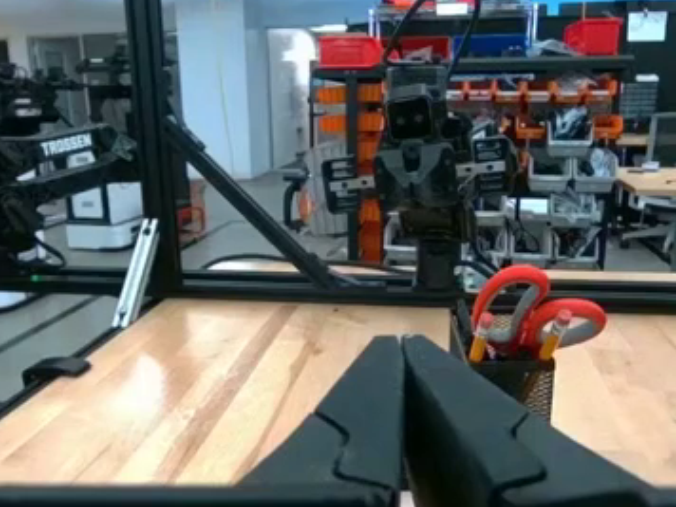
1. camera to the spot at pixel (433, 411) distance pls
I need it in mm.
79 millimetres
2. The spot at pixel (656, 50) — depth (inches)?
150.1 inches
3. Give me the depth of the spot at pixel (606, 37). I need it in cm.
213.2 centimetres
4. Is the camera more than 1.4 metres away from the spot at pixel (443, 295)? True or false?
False
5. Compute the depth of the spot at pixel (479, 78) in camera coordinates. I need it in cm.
223.6 centimetres
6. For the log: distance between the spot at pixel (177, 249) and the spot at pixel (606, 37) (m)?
1.891 metres
